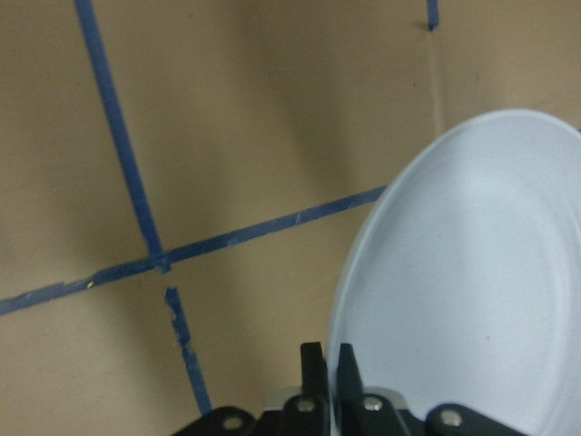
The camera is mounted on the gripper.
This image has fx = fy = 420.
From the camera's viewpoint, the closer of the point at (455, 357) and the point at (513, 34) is the point at (455, 357).
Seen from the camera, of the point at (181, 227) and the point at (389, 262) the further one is the point at (181, 227).
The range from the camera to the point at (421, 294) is 191 mm.
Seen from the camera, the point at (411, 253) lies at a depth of 188 mm.
